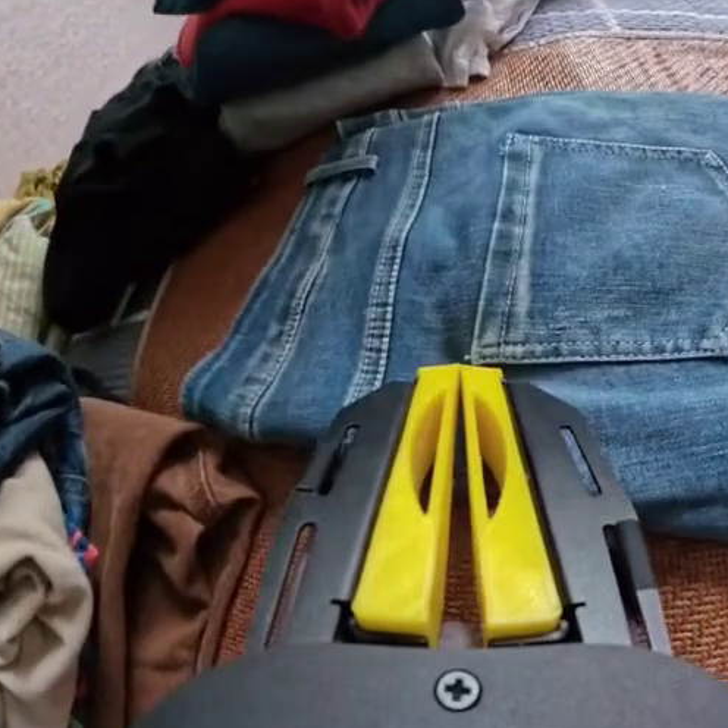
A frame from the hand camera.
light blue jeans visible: yes
